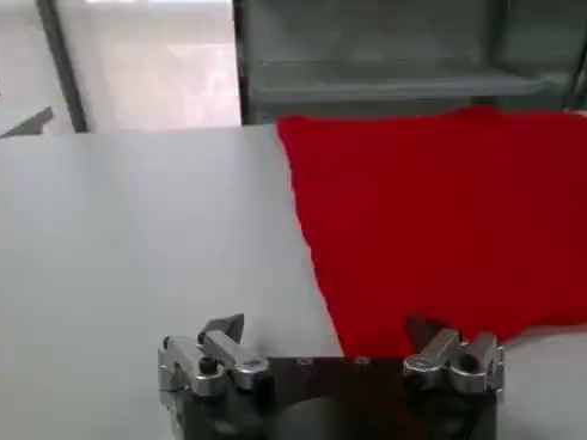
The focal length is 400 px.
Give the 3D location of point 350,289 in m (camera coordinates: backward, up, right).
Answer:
(-0.274, -0.049, 0.040)

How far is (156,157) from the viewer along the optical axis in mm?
507

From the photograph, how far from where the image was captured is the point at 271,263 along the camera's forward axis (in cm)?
30.8

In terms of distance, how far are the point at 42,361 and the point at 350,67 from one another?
4.285 ft

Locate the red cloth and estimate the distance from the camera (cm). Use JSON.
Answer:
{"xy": [481, 226], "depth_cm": 34.3}

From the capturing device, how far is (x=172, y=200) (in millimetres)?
404

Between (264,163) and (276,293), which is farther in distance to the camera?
(264,163)

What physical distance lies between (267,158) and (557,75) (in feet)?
3.66

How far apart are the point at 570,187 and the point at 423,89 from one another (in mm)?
808

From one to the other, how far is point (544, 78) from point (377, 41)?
563mm

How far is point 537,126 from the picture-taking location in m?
0.59

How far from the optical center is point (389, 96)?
1137 millimetres

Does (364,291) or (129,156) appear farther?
(129,156)

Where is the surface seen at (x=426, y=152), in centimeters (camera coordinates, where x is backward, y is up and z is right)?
(-50.2, 8.6, 17.0)

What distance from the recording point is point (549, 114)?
0.65 metres

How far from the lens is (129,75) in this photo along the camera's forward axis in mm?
1591

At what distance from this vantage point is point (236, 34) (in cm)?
134.5

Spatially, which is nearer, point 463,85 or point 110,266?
point 110,266
